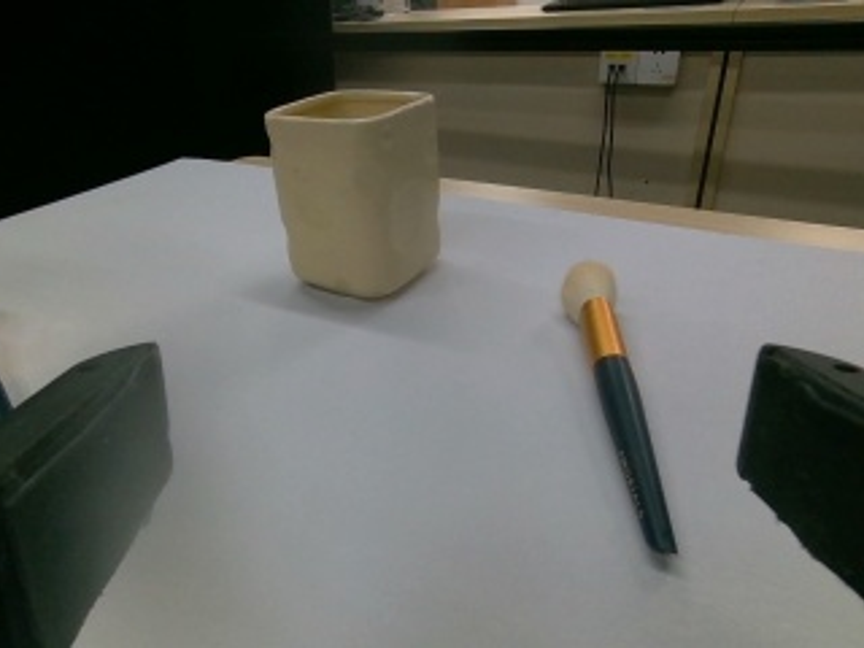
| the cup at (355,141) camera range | 30 centimetres. |
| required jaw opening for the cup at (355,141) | 10 centimetres. |
